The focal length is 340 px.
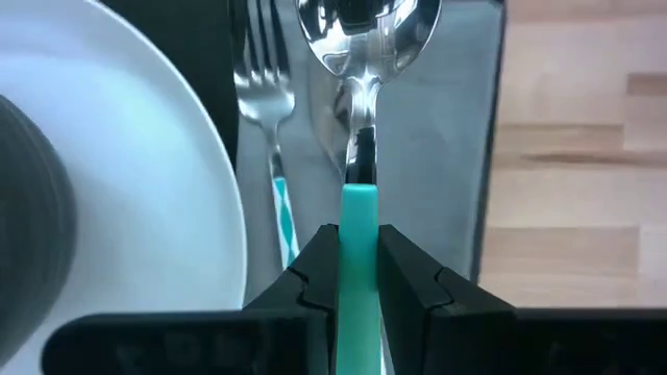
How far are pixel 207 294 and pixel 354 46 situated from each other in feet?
0.496

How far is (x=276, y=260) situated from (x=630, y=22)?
0.242 m

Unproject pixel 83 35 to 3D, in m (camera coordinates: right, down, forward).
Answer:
(-0.126, -0.076, 0.171)

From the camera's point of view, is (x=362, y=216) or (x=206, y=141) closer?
(x=362, y=216)

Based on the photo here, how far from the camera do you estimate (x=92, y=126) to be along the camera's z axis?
18.1cm

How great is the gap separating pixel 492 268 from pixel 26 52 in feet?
0.939

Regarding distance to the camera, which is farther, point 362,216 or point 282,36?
point 282,36

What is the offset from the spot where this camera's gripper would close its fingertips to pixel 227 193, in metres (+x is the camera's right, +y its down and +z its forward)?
(-0.064, -0.015, 0.065)

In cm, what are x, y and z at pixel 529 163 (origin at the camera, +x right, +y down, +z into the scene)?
(11.7, -1.4, 19.9)

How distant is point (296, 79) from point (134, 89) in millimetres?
85

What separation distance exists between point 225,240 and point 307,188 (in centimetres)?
5.3

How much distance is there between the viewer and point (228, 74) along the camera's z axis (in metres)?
0.186

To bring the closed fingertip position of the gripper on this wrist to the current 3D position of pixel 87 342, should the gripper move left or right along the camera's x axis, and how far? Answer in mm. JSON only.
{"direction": "left", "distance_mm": 35}

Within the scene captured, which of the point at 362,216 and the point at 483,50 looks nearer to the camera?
the point at 362,216

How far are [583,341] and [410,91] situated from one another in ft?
0.576

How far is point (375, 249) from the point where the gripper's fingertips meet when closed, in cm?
1.1

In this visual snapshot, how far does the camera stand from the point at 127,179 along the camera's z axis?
18.4cm

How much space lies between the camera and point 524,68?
0.195 m

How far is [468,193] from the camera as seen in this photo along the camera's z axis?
0.661ft

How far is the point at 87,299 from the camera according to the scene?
0.191m

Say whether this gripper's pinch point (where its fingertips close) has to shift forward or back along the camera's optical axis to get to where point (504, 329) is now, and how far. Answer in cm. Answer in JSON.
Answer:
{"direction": "back", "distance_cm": 6.7}

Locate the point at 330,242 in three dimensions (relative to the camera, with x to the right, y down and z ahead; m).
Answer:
(0.000, 0.015, 0.091)

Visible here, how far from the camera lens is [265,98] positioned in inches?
7.40

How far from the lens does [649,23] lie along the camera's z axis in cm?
19.2

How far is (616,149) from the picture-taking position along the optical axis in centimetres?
19.7
